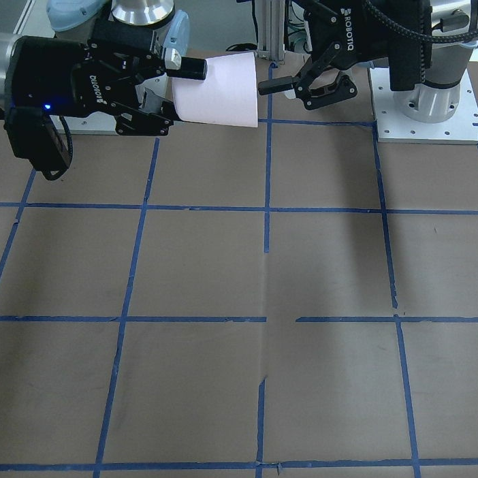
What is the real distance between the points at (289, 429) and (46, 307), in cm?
47.8
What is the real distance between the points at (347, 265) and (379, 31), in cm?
51.8
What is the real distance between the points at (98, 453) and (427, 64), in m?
0.71
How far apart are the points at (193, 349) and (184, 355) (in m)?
0.02
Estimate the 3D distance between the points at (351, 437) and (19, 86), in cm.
65.5
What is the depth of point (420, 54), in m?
0.41
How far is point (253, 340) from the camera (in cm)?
83.1
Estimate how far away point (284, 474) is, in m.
0.73
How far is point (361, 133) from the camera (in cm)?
108.8
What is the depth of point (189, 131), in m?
1.06
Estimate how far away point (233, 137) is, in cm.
105.6
